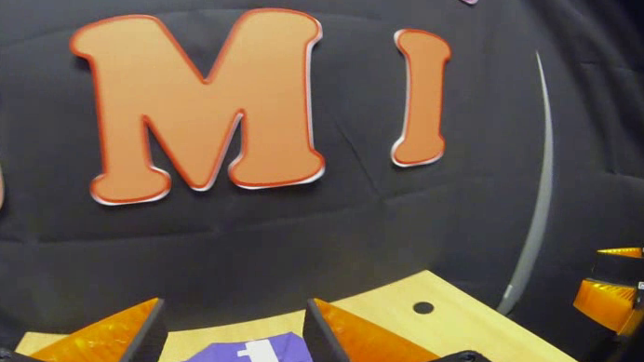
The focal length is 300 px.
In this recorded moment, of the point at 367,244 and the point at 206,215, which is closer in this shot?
the point at 206,215

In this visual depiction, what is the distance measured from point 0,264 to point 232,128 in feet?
1.924

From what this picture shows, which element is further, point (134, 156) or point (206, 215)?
point (206, 215)

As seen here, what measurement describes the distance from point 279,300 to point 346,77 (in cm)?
53.4

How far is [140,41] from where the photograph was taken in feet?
1.089

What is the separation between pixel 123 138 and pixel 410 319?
2.534 feet

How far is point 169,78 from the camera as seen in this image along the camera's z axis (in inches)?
14.47

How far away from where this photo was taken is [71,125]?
0.327 metres

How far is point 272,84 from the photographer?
430 millimetres

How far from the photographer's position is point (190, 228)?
46.7 cm

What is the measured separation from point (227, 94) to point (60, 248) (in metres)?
0.440

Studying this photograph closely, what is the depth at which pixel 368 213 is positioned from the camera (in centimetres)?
61.2

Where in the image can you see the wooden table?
[475,330]

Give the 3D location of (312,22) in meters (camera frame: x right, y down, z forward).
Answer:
(0.004, -0.287, 0.421)

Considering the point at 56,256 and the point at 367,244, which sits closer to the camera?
the point at 56,256

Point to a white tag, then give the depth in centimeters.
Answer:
(259, 355), 51.6 centimeters

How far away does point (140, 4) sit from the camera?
0.320m

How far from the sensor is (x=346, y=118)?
0.499 metres

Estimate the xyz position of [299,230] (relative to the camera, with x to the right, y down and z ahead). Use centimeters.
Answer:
(-4.2, 10.7, 56.6)
